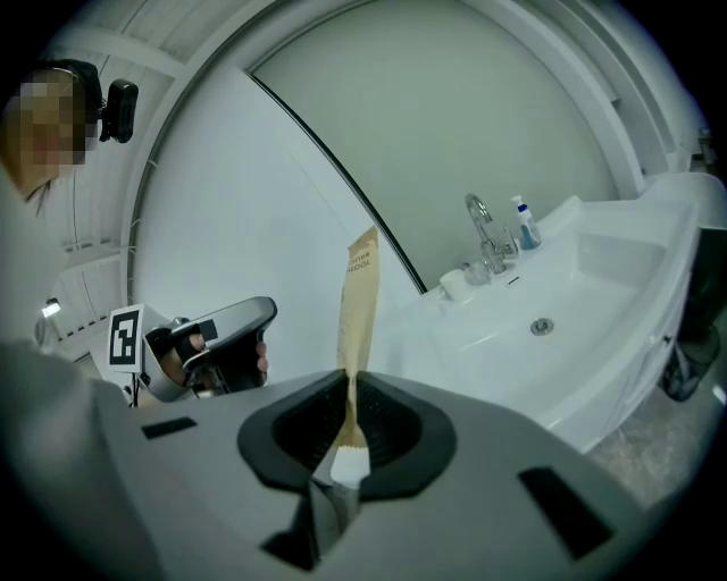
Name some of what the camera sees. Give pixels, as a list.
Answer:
- packet (358,305)
- white sink counter (601,340)

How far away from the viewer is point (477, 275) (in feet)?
1.488

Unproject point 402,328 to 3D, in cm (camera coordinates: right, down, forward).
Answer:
(12.5, 12.5, 50.7)

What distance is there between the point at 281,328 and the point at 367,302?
0.763 meters

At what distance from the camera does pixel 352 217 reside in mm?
549

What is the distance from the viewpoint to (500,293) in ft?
1.210

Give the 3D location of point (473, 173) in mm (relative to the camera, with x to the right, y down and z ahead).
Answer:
(440, -453, 531)

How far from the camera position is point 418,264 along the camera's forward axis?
69.2cm

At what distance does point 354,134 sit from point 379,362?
0.862 meters

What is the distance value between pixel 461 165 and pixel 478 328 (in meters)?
0.623

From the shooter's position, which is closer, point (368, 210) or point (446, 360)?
point (446, 360)

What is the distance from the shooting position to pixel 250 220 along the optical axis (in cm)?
61.8

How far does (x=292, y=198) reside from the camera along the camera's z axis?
565 millimetres

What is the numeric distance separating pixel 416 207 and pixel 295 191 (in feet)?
1.516

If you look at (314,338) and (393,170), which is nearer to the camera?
(393,170)

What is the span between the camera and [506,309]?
31.9cm

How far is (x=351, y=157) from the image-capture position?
2.013ft

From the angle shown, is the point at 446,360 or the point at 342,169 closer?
the point at 446,360
